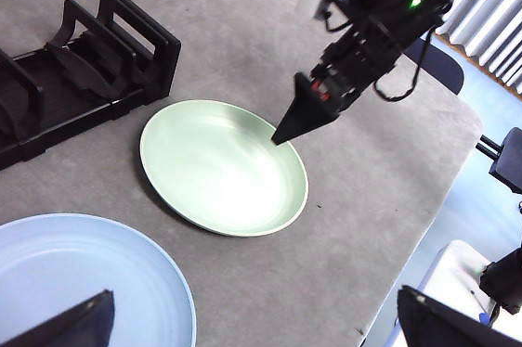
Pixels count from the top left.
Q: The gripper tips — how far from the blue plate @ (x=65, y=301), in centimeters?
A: About 27.0cm
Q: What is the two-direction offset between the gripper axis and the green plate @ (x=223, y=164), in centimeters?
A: 4.0cm left / 4.6cm down
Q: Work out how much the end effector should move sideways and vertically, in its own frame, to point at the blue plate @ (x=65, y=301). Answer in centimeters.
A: 15.7cm left / 11.5cm down
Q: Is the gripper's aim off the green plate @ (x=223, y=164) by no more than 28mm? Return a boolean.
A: False
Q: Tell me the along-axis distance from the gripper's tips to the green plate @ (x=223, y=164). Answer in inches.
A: About 15.0in
